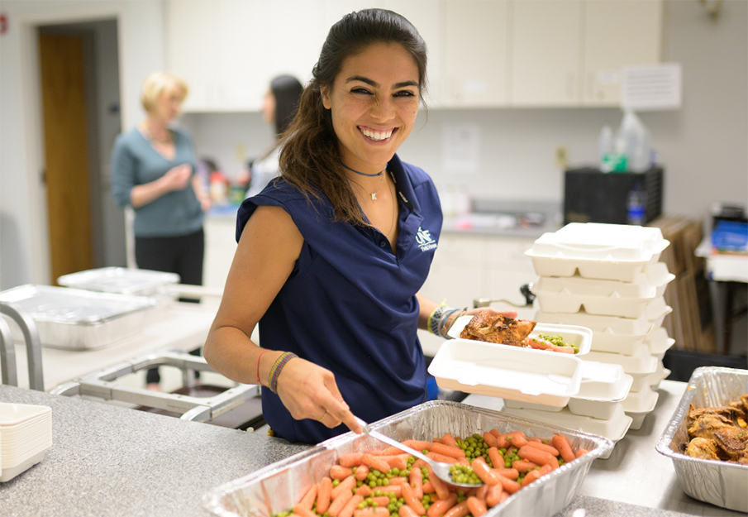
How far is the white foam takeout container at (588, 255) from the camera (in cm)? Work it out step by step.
Opposite edges: (526, 251), (658, 259)
Real size ≈ 27.9 cm
Size in pixels = √((658 − 526)² + (259 − 251)²) = 132 px
Focal length ≈ 650 px
Distance from the camera = focal length × real size ÷ size in pixels = 650 × 27.9 ÷ 132 = 137.4 cm
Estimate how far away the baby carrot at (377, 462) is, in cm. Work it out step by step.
Opposite edges: (361, 457), (390, 468)
Real size ≈ 5.0 cm
Size in pixels = √((390 − 361)² + (468 − 457)²) = 31 px
Distance from the camera = focal length × real size ÷ size in pixels = 650 × 5.0 ÷ 31 = 104.8 cm
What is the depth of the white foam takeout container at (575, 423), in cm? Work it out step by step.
Opposite edges: (504, 407), (623, 437)
Real size ≈ 24.3 cm
Size in pixels = √((623 − 504)² + (437 − 407)²) = 123 px
Distance from the camera = focal length × real size ÷ size in pixels = 650 × 24.3 ÷ 123 = 128.4 cm
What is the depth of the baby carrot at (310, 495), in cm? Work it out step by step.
Opposite edges: (317, 484), (305, 506)
Real size ≈ 3.9 cm
Size in pixels = √((317 − 305)² + (506 − 484)²) = 25 px
Distance from the camera = focal length × real size ÷ size in pixels = 650 × 3.9 ÷ 25 = 101.4 cm
